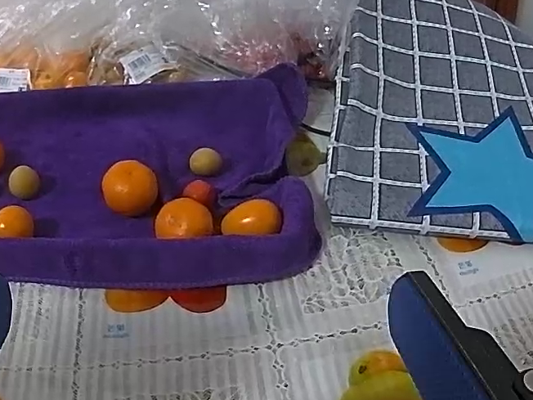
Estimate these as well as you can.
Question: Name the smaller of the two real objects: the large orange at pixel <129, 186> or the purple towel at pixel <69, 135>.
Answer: large orange

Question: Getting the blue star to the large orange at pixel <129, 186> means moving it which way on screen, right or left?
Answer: left

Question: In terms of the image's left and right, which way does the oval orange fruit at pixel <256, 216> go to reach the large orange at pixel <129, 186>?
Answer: left

